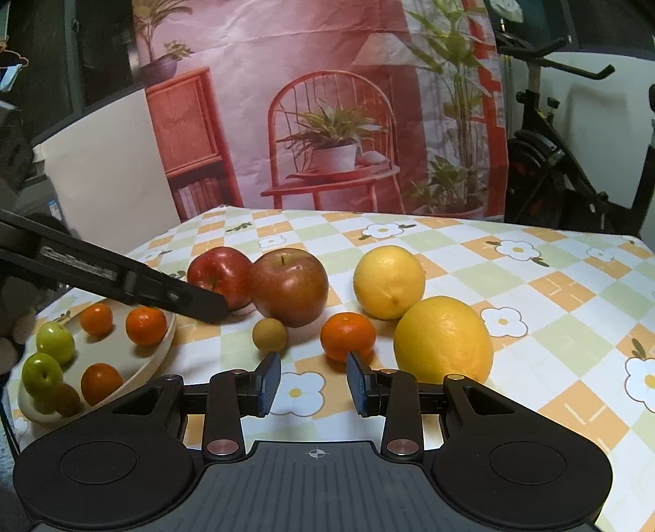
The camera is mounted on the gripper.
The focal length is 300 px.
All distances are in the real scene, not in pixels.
Distance between point (338, 434) and point (381, 396) please

77 millimeters

Is point (338, 434) nearer the camera than point (150, 154) is? Write 1 for yes and 0 for no.

1

What's the distance from my viewpoint to point (244, 321)?

272 millimeters

Point (219, 299) is how far from the camera?

172 millimeters

What is the distance between the camera and point (381, 396)?

97 millimeters

